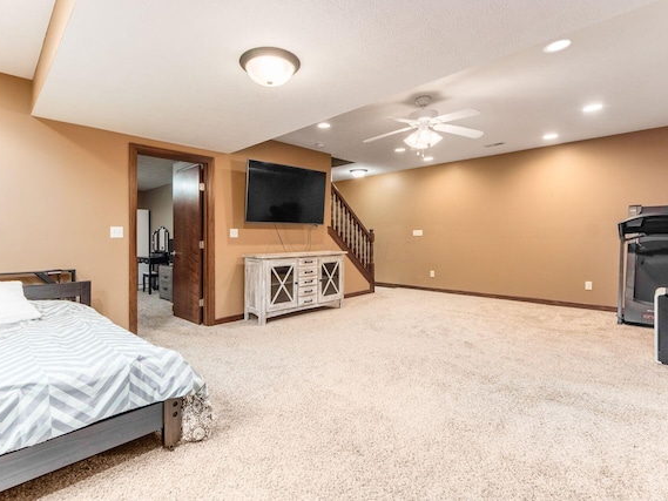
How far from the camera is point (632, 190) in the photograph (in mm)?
4676

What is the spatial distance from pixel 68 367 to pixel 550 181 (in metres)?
6.20

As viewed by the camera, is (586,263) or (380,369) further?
(586,263)

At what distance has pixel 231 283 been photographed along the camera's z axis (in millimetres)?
4495

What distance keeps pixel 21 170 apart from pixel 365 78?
3058 mm

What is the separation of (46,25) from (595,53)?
4025 mm

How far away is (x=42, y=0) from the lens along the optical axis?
6.98ft

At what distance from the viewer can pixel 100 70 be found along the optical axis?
7.53ft

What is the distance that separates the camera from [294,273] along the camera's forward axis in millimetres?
4564

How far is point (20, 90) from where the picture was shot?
9.87 feet

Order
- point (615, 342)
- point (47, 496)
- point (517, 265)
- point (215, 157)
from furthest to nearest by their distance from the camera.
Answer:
point (517, 265)
point (215, 157)
point (615, 342)
point (47, 496)

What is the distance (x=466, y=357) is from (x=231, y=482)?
2.28 metres

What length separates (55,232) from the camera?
322cm

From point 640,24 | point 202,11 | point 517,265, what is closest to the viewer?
point 202,11

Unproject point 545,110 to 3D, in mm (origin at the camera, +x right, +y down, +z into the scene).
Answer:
(2413, -1592, 3866)

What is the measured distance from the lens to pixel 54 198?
10.5 ft

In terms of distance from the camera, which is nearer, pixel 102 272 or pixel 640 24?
pixel 640 24

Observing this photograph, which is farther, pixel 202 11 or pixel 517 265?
pixel 517 265

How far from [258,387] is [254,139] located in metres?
2.59

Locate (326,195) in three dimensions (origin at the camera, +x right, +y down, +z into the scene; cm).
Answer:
(-11, -90, 561)

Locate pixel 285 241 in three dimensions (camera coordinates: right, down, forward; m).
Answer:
(-0.71, -0.14, 5.08)

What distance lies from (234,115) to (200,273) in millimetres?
2122

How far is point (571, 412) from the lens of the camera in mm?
2099
